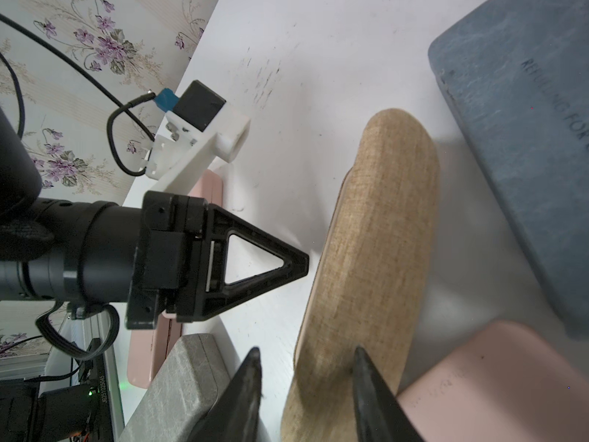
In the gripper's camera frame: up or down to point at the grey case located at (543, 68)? Looks like up.
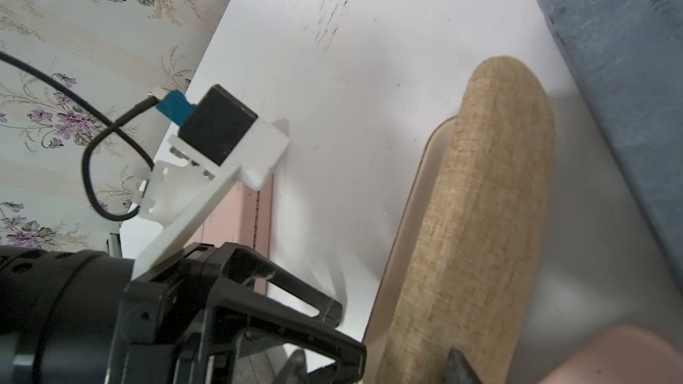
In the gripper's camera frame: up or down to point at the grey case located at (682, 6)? Looks like up.
